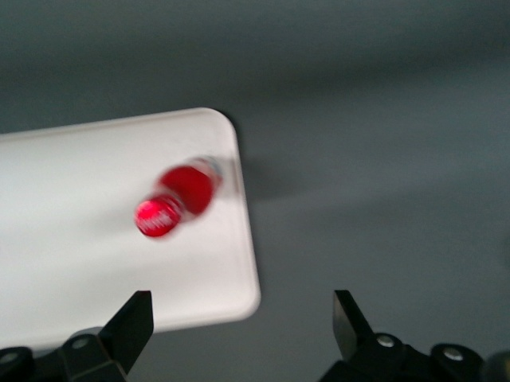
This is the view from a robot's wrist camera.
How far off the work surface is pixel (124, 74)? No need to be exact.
0 mm
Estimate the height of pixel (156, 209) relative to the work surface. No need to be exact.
149 mm
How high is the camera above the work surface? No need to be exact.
369 mm
